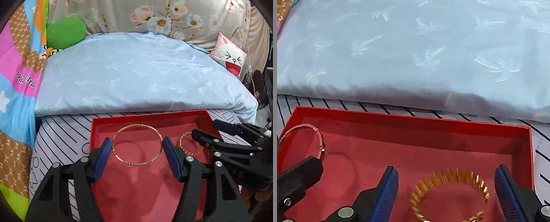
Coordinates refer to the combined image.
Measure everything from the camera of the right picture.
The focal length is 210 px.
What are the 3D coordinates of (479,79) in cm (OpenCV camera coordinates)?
(6.6, -3.3, 20.7)

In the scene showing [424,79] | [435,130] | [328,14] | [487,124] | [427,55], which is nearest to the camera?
[487,124]

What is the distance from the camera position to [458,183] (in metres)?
0.177

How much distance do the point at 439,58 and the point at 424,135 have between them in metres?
0.096

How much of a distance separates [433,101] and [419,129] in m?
0.039

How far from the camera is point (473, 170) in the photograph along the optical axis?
0.594ft

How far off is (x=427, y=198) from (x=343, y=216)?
11.4cm

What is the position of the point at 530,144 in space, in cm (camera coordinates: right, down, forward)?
(8.4, 2.4, 13.5)

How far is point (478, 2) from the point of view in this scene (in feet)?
1.012

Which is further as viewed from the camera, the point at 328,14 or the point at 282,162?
the point at 328,14

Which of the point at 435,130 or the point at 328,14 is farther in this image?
the point at 328,14

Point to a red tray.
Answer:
[411, 116]

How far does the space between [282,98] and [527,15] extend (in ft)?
1.371

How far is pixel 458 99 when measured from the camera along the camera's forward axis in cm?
20.0

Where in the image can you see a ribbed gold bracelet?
[450,202]

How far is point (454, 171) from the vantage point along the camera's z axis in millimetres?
180

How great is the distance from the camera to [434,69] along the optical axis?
0.227m

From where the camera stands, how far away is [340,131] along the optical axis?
0.227m

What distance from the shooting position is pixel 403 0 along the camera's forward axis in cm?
35.5
